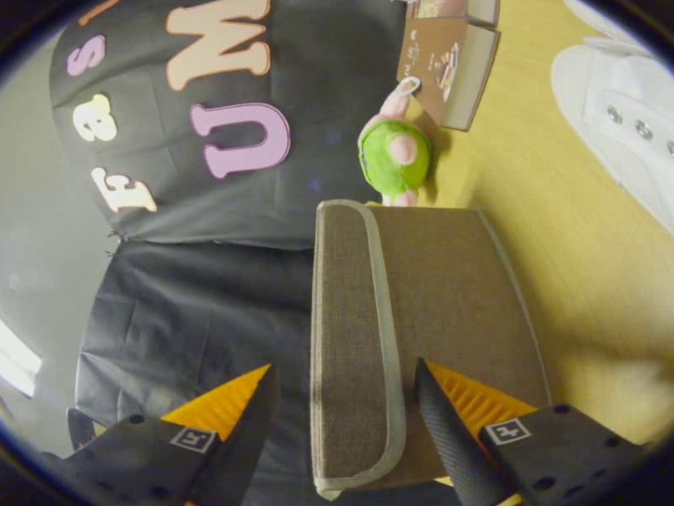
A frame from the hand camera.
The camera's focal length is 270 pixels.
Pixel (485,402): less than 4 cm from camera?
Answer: no
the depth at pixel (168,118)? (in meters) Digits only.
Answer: 0.681
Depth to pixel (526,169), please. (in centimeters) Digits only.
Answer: 19.1
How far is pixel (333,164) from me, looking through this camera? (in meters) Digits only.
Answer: 0.834
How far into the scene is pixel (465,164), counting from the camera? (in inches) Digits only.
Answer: 11.8
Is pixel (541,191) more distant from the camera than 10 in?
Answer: no
